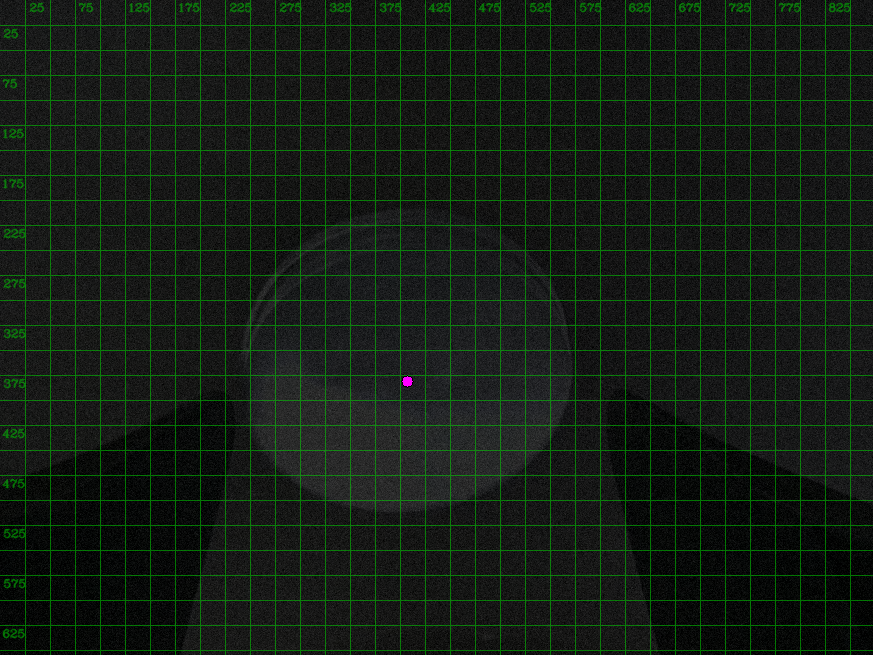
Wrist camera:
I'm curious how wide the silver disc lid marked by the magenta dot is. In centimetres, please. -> roughly 7.5 centimetres
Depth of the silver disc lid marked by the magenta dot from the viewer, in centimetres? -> roughly 13.8 centimetres
